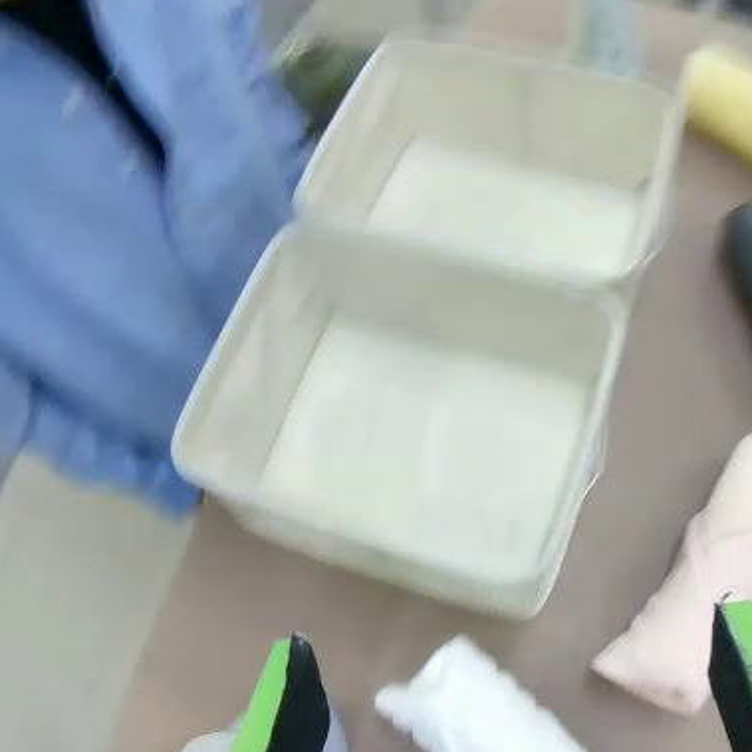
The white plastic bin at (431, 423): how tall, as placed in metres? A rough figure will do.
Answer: 0.14 m
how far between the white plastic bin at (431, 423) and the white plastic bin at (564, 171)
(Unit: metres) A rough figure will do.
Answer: 0.30 m
